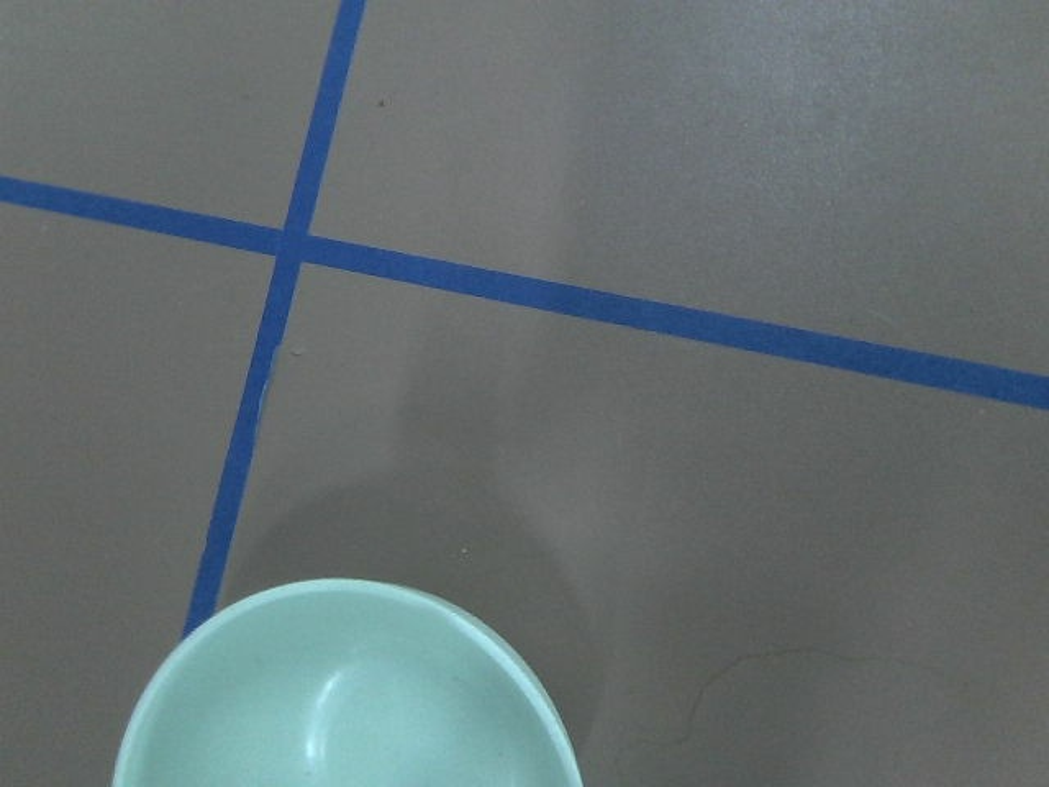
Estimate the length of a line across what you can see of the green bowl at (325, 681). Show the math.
True span ≈ 11.0 cm
Edges: (151, 683), (538, 683)
Span in pixels = 538 − 151 = 387 px
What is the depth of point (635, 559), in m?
0.25
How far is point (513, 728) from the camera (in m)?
0.23
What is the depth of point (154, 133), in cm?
28.8
